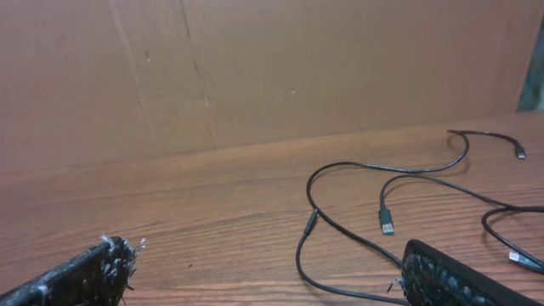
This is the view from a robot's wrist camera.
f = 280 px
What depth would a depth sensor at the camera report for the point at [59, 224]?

0.464 m

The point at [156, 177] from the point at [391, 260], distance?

0.460 m

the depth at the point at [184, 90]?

0.602 m

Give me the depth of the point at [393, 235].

0.332 m

